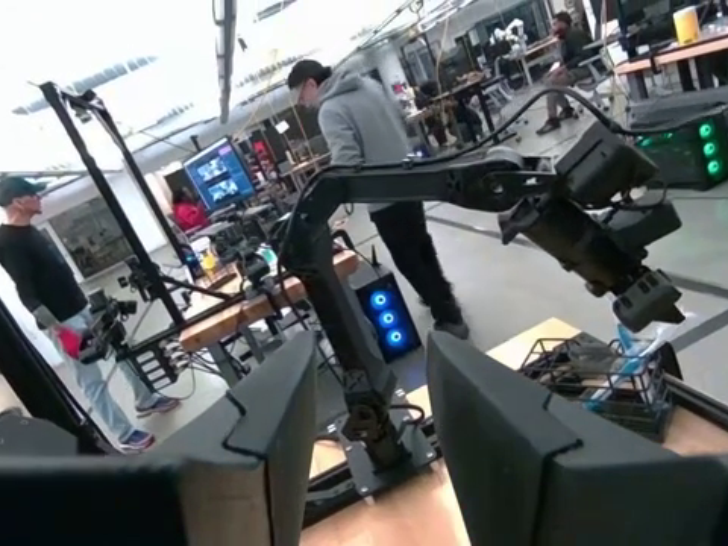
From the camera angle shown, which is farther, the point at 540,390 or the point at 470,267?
the point at 470,267

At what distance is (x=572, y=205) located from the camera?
0.524 meters

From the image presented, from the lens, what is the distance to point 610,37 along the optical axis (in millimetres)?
3567

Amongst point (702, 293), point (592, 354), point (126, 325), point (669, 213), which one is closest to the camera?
point (669, 213)

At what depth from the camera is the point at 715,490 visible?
4.0 cm

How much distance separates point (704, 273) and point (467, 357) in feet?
9.135

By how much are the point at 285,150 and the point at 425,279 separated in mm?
3107

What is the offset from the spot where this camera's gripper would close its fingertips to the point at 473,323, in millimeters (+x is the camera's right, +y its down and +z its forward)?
(618, 271, 2755)

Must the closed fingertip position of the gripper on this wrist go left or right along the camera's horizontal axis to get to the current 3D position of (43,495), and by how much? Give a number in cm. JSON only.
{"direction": "left", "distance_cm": 2.6}

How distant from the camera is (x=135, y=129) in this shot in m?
4.914

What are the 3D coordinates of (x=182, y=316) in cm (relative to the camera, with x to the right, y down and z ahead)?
(-76.8, 18.2, 203.9)

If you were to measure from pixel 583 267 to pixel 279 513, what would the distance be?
0.532m

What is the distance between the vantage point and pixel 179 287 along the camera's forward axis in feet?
6.777

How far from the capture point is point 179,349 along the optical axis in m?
1.944

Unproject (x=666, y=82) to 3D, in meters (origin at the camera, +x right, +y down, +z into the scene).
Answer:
(2.069, -1.308, 3.491)

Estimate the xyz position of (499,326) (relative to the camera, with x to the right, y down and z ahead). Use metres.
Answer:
(0.726, 0.289, 2.716)

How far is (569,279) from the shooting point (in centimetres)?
286.6

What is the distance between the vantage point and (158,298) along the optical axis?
198.6 centimetres

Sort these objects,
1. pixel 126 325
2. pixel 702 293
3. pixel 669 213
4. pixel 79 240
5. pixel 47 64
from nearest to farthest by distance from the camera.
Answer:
1. pixel 669 213
2. pixel 126 325
3. pixel 702 293
4. pixel 47 64
5. pixel 79 240

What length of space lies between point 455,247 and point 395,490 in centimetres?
348.7

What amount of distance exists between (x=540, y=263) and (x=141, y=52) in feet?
14.242

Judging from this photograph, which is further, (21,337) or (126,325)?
(126,325)

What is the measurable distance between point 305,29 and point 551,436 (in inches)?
228.74

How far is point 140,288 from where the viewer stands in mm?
2027

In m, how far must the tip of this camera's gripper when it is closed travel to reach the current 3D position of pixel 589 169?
0.450

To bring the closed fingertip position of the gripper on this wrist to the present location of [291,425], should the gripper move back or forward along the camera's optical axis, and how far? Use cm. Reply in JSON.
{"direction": "back", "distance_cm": 3.8}
